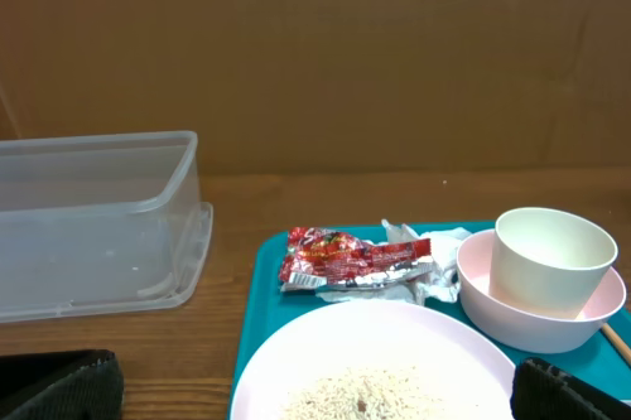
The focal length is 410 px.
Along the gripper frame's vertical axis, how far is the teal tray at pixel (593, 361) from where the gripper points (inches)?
5.7 down
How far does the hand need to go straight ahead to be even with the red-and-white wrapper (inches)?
9.4
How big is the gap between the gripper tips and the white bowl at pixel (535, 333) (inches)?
9.5
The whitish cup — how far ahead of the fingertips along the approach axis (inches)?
7.8
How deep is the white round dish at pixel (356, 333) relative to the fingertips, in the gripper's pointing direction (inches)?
6.6
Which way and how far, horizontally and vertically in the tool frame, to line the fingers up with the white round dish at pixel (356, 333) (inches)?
1.1 to the right, then 5.1 down
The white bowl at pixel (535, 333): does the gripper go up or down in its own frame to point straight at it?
down
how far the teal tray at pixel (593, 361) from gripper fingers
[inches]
11.5
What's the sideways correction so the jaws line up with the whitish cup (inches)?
7.0 to the right
